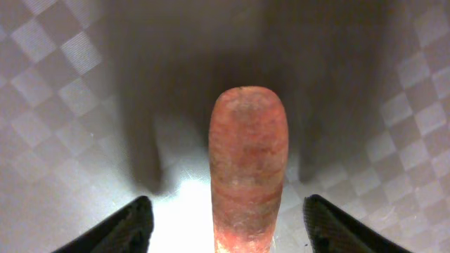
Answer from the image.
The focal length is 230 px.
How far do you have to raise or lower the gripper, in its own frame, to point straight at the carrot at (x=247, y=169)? up: 2.8 centimeters
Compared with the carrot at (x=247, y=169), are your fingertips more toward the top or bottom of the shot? bottom
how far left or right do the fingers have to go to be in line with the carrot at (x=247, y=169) right: 0.8 centimeters
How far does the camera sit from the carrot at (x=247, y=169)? 7.3 centimeters
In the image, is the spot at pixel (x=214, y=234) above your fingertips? no
